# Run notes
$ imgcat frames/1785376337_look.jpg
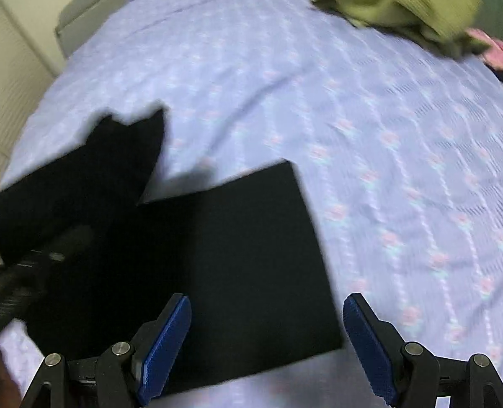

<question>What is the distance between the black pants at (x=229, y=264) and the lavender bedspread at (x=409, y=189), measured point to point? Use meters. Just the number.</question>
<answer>0.230</answer>
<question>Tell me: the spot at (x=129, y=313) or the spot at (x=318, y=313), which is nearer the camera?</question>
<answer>spot at (x=318, y=313)</answer>
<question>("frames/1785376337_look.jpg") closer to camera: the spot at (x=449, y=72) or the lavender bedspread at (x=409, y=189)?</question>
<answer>lavender bedspread at (x=409, y=189)</answer>
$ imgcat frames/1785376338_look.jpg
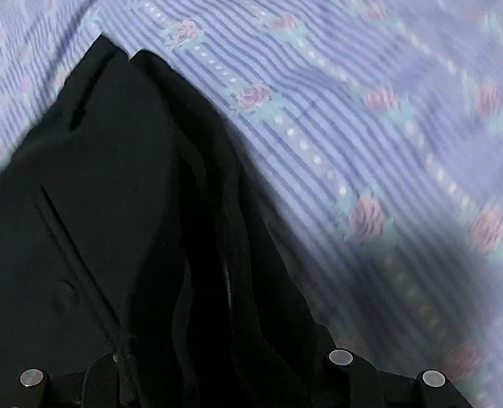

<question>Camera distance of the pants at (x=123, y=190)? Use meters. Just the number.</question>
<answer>0.171</answer>
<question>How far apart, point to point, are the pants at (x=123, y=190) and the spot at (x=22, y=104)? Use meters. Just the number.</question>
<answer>0.190</answer>
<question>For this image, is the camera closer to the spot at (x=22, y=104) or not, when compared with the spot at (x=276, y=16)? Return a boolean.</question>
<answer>False</answer>
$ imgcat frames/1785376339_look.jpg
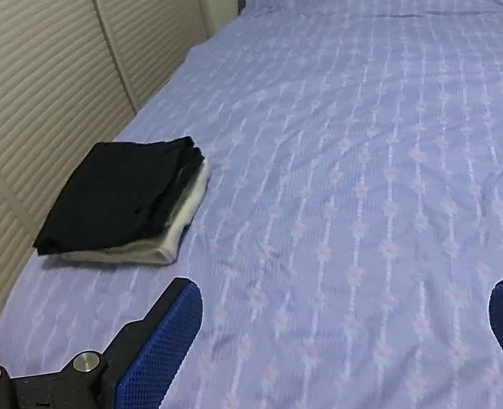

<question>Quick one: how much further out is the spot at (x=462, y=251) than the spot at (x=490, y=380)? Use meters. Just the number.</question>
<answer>0.139</answer>
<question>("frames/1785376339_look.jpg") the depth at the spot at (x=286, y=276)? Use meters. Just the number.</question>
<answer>0.593</answer>
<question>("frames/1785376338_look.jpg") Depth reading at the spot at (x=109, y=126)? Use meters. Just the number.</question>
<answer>0.183</answer>
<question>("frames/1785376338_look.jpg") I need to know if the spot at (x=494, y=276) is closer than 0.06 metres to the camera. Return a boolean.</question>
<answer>False</answer>
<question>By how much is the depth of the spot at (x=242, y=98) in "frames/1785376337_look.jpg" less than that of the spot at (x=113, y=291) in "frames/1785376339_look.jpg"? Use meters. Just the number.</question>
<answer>0.268</answer>
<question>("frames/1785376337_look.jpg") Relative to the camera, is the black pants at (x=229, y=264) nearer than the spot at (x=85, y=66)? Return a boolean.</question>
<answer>True</answer>
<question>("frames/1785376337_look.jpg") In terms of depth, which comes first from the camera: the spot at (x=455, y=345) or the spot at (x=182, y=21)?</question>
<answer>spot at (x=455, y=345)</answer>
